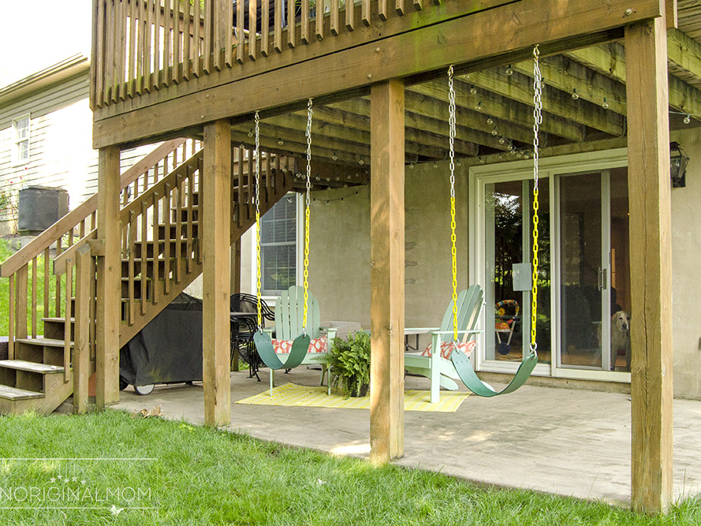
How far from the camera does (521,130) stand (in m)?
6.09

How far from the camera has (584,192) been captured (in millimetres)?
6242

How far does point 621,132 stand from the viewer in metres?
5.93

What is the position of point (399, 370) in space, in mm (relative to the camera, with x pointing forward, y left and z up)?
(3652, -264, -579)

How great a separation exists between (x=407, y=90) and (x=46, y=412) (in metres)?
3.68

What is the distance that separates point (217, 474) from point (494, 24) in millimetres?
2615

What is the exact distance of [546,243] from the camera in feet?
21.2

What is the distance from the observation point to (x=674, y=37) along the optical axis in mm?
3981

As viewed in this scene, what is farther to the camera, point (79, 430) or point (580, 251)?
point (580, 251)

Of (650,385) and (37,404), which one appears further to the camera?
(37,404)

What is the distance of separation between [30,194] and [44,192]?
0.25 metres

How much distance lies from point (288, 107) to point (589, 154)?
10.4ft

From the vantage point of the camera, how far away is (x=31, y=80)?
13182 millimetres

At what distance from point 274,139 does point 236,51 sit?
178cm

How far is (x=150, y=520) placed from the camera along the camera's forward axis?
282 cm

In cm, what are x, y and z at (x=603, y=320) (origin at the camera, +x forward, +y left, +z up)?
(605, -226, -51)

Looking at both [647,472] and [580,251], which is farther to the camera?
[580,251]

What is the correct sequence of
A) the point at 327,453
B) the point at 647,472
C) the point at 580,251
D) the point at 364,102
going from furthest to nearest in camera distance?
the point at 580,251, the point at 364,102, the point at 327,453, the point at 647,472

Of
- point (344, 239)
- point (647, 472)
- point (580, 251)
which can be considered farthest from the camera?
point (344, 239)

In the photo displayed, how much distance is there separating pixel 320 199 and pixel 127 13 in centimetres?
365

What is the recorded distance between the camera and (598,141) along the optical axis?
6126 millimetres

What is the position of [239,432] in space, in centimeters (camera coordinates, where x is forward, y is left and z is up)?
(430, 71, -108)

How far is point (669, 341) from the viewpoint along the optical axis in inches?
115
